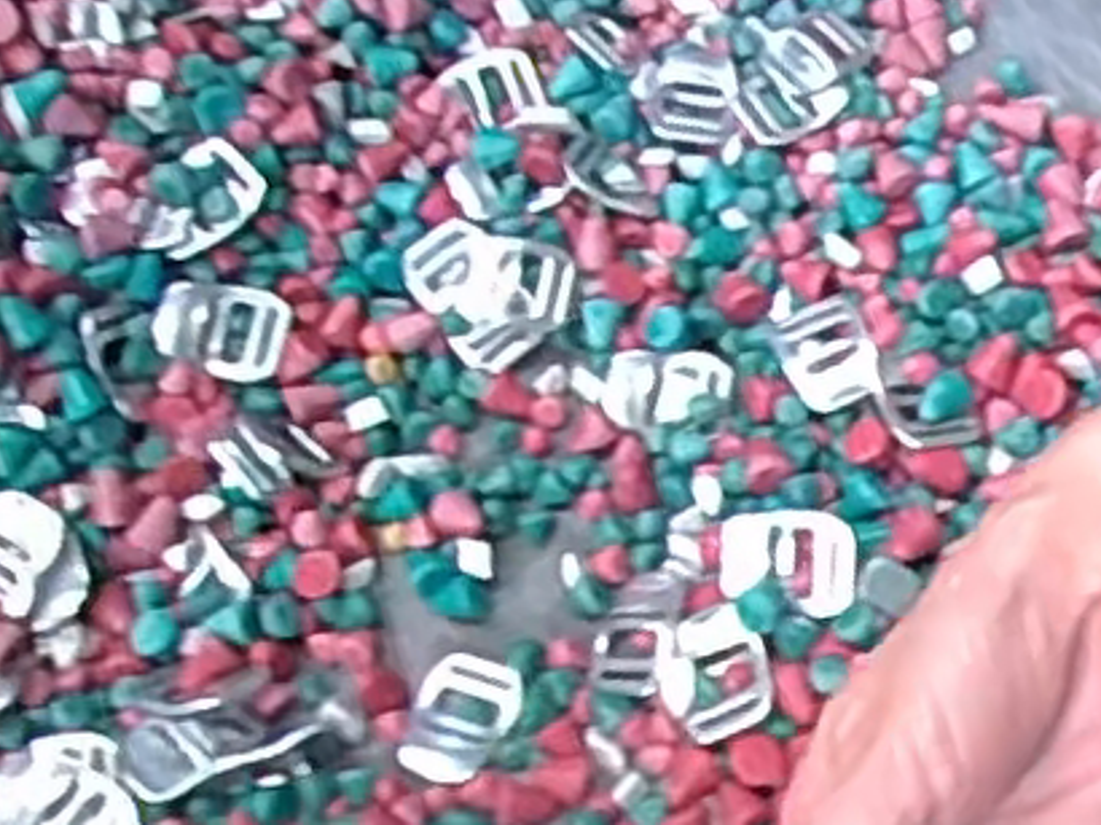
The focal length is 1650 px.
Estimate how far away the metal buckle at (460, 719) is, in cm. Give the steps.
Endpoints: (479, 656), (436, 784)
Physical size ≈ 4.0 cm
Apparent size = sqrt((479 - 436)^2 + (784 - 656)^2) = 135 px
Distance from the camera = focal length * physical size / apparent size = 1650 * 4.0 / 135 = 48.9 cm
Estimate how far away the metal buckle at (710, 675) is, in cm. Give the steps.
Endpoints: (688, 618), (739, 734)
Physical size ≈ 3.7 cm
Apparent size = sqrt((739 - 688)^2 + (734 - 618)^2) = 127 px
Distance from the camera = focal length * physical size / apparent size = 1650 * 3.7 / 127 = 48.1 cm
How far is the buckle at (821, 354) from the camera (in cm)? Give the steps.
Endpoints: (807, 305), (846, 407)
Physical size ≈ 3.5 cm
Apparent size = sqrt((846 - 807)^2 + (407 - 305)^2) = 109 px
Distance from the camera = focal length * physical size / apparent size = 1650 * 3.5 / 109 = 53.0 cm
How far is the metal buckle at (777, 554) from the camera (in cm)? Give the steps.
Endpoints: (719, 564), (857, 564)
Physical size ≈ 4.0 cm
Apparent size = 857 - 719 = 138 px
Distance from the camera = focal length * physical size / apparent size = 1650 * 4.0 / 138 = 47.8 cm
